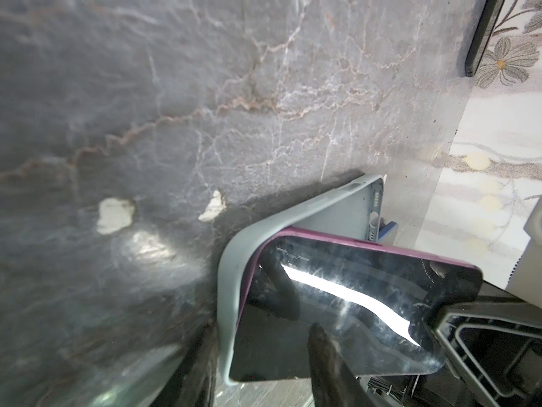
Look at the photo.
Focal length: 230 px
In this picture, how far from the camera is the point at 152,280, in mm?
68
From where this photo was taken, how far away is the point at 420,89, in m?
0.219
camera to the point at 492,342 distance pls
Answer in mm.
154
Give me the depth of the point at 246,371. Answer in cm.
9.8
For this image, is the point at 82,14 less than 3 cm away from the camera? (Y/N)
N
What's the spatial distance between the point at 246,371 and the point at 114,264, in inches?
2.9
